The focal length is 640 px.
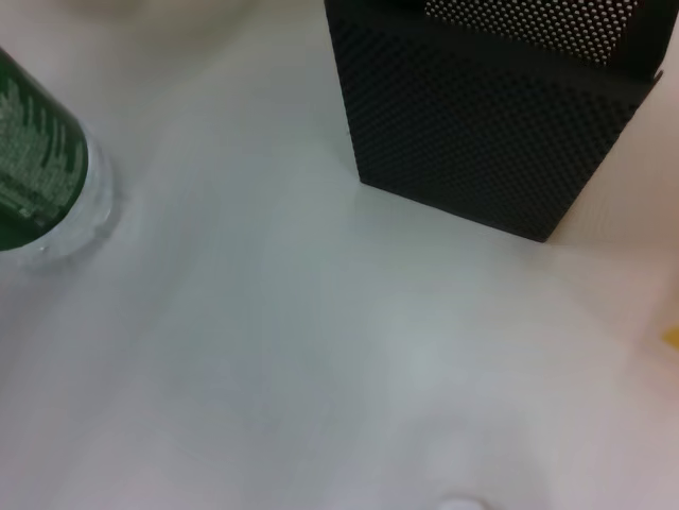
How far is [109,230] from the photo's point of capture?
0.24 meters

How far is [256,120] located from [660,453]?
7.21 inches

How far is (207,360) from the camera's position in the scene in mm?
227

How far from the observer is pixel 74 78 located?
0.27 meters

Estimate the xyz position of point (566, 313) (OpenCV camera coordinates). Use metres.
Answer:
(0.074, 0.020, 0.219)

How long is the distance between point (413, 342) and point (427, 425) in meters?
0.03

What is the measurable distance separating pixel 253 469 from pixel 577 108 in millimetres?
150

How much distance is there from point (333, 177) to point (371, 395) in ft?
0.27

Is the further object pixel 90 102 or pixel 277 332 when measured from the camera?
pixel 90 102

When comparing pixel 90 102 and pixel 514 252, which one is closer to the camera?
pixel 514 252

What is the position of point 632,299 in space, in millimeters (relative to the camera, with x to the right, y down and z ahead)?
(97, 14, 219)

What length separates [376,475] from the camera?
0.21 meters

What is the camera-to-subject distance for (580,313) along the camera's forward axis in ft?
0.72

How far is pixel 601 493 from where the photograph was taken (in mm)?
203

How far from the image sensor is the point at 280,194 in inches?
9.54

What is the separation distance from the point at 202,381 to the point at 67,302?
60mm

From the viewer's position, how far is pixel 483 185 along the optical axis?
20.0cm

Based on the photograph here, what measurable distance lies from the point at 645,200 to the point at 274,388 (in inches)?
5.73

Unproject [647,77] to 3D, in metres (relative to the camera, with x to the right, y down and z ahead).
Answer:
(0.060, -0.036, 0.130)

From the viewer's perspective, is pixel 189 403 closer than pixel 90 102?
Yes

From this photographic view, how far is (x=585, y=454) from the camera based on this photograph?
206mm
